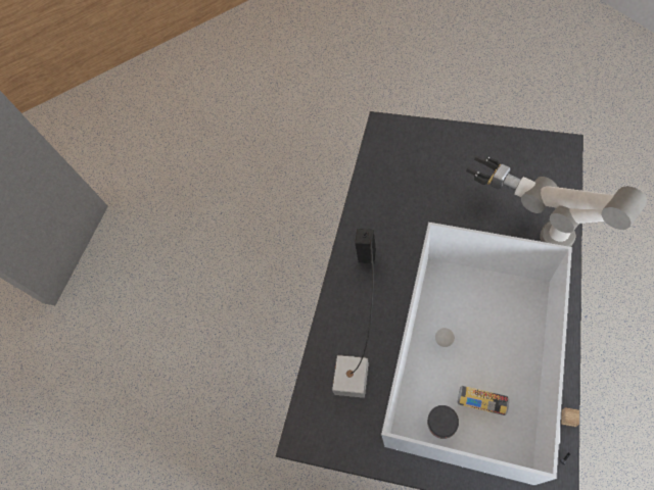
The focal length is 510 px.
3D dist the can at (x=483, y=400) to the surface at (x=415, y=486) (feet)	1
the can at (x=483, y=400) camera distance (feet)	4
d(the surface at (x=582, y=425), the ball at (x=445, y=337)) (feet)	4
